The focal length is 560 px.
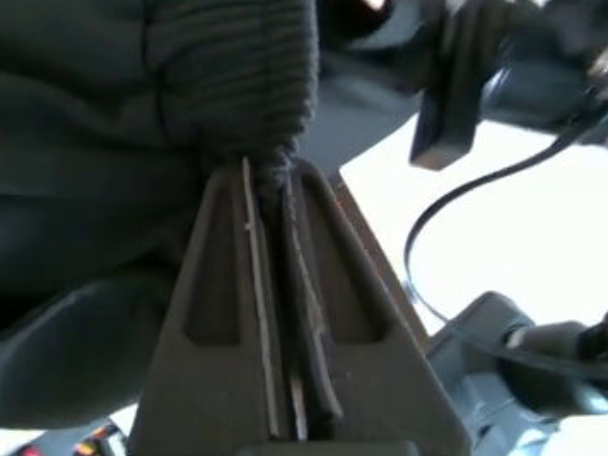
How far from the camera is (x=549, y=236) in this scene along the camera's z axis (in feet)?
4.588

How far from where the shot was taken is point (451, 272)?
1.599m

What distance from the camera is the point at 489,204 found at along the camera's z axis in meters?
1.489

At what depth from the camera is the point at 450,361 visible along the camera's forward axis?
0.546m

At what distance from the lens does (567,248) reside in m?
1.371

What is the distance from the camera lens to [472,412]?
541 mm

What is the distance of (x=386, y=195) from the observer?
64.09 inches
